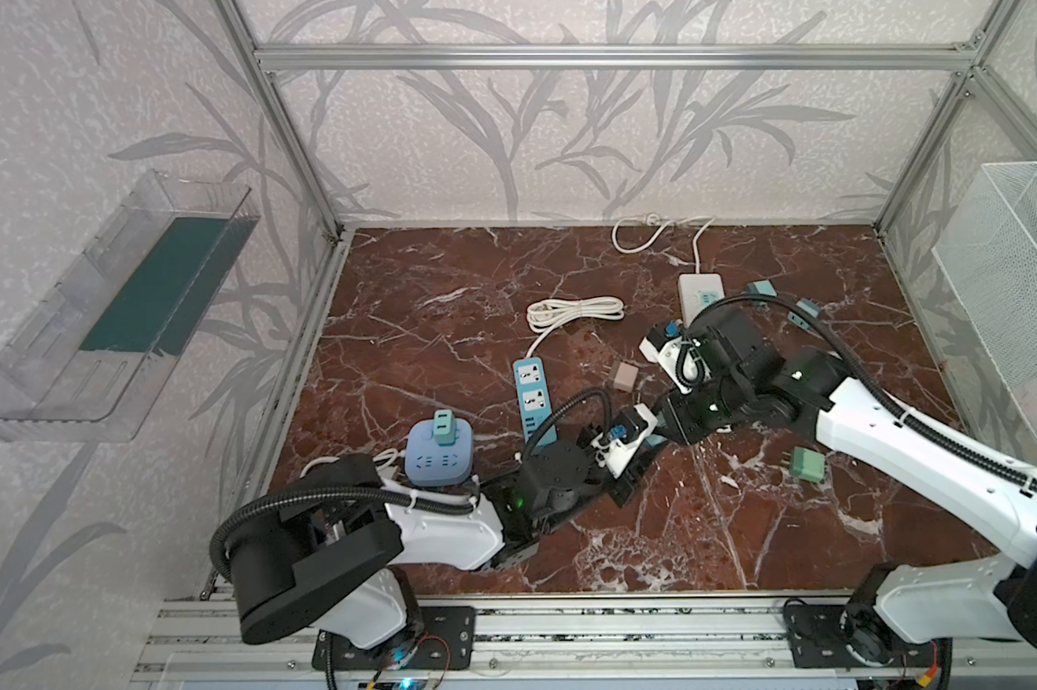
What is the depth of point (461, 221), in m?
1.291
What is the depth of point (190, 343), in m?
0.669
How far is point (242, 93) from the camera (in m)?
0.974
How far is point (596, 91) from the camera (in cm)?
105.3
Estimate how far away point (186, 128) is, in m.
0.845
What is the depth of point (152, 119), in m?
0.771
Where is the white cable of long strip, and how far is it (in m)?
(709, 220), 1.256 m
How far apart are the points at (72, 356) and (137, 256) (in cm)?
14.9
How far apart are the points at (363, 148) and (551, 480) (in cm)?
80.7
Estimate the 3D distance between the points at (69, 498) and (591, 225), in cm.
93.5
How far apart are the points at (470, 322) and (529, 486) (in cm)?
51.7
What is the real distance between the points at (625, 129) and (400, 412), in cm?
66.1
